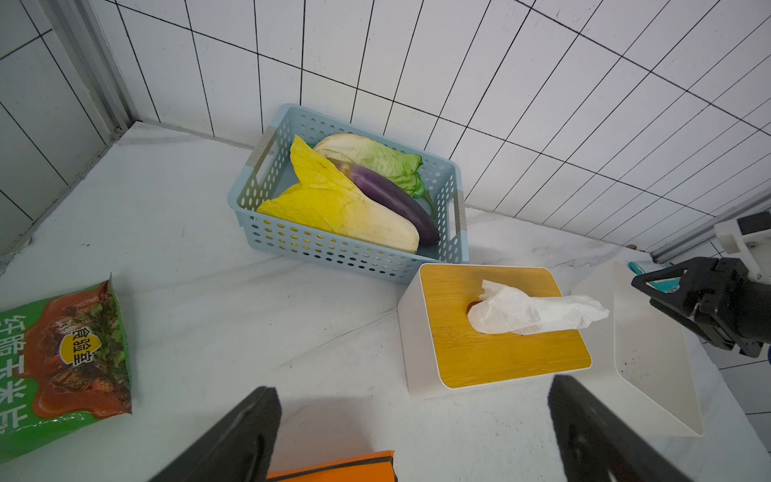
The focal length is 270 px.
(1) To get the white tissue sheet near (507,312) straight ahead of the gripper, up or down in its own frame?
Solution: down
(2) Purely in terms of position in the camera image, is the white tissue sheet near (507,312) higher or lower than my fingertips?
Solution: higher
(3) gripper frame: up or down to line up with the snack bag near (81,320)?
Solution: down
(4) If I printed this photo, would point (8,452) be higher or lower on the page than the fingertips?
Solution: lower
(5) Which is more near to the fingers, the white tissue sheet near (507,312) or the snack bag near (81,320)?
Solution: the white tissue sheet
